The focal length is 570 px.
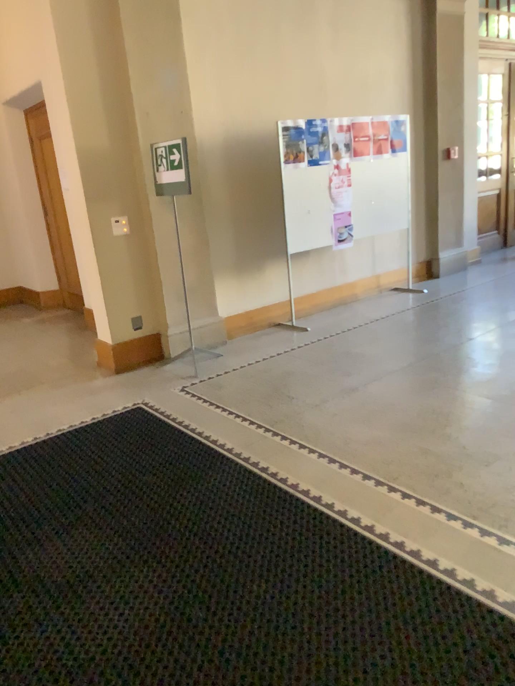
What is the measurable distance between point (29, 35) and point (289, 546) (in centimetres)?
443

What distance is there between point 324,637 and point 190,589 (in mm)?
569

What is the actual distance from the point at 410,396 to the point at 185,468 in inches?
62.0

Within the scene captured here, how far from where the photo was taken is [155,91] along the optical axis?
4.55 metres

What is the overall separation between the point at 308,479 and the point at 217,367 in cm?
194

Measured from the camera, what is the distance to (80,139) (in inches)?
173

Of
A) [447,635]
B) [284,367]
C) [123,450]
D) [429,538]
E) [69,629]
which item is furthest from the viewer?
[284,367]

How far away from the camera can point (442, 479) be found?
2768 millimetres

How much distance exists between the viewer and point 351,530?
2.46m

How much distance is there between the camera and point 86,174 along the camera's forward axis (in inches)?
174

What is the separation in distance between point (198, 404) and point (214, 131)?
8.06ft

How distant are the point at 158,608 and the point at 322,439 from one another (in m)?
1.46

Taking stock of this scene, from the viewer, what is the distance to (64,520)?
9.06ft

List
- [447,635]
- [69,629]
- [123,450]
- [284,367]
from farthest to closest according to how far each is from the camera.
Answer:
[284,367], [123,450], [69,629], [447,635]

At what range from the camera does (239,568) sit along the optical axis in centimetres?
231

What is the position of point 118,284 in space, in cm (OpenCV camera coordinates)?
(-115, -43, 475)

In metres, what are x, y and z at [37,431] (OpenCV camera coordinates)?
(-1.46, 0.64, 3.79)

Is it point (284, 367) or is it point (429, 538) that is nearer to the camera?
point (429, 538)

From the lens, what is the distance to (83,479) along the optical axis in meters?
3.11

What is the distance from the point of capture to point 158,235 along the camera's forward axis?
479cm

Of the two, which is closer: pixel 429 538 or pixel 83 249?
pixel 429 538

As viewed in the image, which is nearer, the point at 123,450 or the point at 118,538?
the point at 118,538

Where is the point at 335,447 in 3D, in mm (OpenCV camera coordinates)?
(444, 631, 3205)
